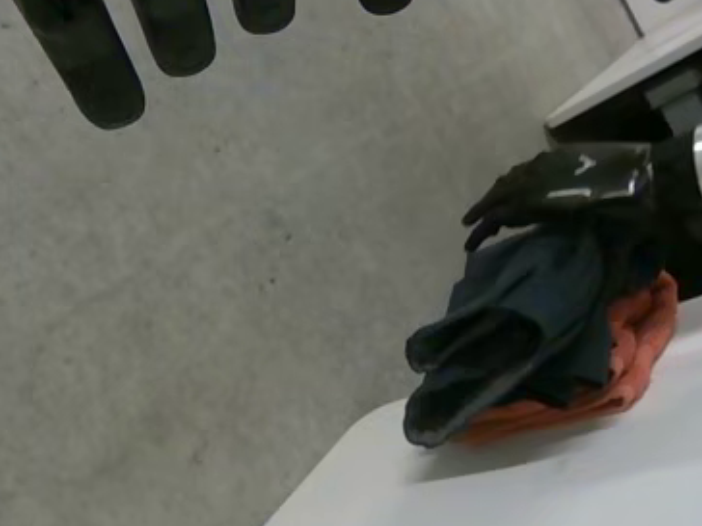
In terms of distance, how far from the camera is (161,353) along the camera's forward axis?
2.673 feet

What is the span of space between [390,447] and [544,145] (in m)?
1.073

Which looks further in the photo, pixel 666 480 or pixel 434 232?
pixel 434 232

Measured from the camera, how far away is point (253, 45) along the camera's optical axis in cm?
109.3

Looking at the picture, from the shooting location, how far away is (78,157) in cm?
82.9

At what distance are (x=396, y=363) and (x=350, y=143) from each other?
13.71 inches

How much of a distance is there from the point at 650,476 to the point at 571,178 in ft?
0.812

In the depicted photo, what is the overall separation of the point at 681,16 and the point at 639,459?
2019mm

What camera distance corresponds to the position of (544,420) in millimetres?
628

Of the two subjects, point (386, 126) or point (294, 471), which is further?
point (386, 126)

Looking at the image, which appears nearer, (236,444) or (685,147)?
(685,147)

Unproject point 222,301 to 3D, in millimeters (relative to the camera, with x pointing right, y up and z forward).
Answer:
(-148, -46, 897)

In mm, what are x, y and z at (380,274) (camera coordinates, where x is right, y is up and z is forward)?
(46, -18, 1120)

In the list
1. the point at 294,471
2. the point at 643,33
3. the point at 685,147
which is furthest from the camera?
the point at 643,33

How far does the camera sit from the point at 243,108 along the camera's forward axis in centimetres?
103.4

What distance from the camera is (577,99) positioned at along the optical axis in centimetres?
177.8

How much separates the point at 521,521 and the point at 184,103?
668mm

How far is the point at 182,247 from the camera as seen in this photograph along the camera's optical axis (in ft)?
2.894

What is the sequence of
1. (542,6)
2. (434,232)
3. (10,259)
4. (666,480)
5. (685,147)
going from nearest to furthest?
(666,480) → (685,147) → (10,259) → (434,232) → (542,6)

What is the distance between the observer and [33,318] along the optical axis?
2.403 feet

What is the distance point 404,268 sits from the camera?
116.2 cm

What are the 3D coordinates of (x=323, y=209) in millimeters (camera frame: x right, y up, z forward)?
(-38, 76, 1079)

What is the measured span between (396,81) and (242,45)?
1.130ft
